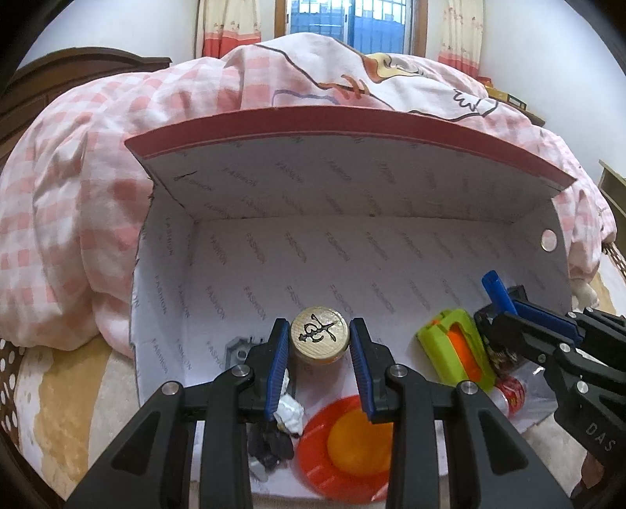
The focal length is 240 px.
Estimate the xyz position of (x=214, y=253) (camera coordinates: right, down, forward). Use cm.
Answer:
(-7.0, -0.6, 15.2)

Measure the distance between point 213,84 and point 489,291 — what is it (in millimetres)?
234

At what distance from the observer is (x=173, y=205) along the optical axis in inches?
5.02

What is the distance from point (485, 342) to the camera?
0.125m

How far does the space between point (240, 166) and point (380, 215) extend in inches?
4.00

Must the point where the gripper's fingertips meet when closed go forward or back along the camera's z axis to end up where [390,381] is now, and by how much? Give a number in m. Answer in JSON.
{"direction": "back", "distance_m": 0.057}

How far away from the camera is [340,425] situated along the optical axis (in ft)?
0.309

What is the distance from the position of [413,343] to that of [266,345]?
0.096 meters

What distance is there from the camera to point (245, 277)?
148 mm

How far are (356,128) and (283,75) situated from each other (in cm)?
10.7

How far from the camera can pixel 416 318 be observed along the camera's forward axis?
0.476 feet

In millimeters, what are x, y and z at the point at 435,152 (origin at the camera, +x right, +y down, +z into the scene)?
(58, -55, 100)

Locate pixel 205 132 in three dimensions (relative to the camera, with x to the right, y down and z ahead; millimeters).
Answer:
(-46, -54, 81)

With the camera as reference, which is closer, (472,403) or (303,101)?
(472,403)

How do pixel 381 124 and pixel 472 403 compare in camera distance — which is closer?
pixel 472 403

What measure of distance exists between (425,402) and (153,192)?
155 millimetres

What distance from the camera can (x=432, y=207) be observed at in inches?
6.15

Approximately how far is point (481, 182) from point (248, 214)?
155 mm

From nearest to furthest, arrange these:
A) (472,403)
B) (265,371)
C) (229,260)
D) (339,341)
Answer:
(472,403) → (265,371) → (339,341) → (229,260)

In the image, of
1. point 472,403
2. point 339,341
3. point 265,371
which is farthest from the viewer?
point 339,341

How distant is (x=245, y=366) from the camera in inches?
3.16

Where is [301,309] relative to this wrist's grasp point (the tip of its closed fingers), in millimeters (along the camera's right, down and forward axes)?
(-10, -6, 14)

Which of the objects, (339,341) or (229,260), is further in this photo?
(229,260)

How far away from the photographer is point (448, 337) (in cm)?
12.6

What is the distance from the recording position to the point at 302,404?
12.4 centimetres

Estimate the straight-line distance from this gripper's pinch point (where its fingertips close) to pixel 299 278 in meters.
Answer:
0.033

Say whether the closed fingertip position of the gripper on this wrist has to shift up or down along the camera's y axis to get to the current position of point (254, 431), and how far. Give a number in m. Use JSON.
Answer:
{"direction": "down", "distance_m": 0.053}
